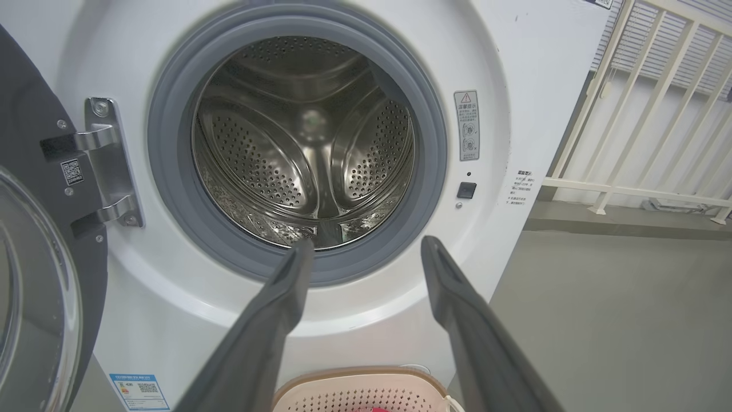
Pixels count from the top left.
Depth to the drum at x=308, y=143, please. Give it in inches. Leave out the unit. 25.7
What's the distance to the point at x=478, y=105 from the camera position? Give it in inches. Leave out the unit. 12.3
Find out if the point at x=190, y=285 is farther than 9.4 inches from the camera Yes.
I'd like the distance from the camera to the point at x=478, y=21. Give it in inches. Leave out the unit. 10.3
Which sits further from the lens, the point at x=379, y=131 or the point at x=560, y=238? point at x=560, y=238
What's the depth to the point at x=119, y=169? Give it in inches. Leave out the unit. 10.9
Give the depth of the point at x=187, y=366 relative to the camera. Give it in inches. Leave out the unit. 15.9
